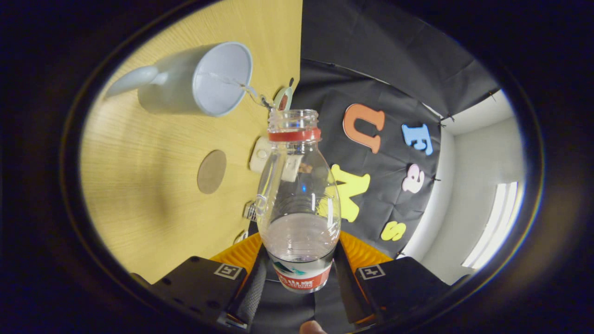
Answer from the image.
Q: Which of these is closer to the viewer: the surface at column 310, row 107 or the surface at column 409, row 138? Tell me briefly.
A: The surface at column 310, row 107 is nearer.
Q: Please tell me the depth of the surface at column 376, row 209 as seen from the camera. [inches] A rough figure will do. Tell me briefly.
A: Somewhere near 37 inches.
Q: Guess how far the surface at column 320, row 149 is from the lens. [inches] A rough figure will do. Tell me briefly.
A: Maybe 33 inches.
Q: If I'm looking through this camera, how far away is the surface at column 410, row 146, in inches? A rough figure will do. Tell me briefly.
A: Roughly 37 inches from the viewpoint.
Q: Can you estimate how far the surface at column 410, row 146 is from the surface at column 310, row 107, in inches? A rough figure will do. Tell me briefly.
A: It comes to 33 inches.
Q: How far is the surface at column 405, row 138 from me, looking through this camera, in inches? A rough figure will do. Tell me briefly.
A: Roughly 37 inches.
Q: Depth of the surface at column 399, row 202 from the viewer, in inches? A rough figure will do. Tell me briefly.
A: Maybe 38 inches.
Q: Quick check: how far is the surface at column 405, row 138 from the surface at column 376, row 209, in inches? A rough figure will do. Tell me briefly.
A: Best guess: 26 inches.
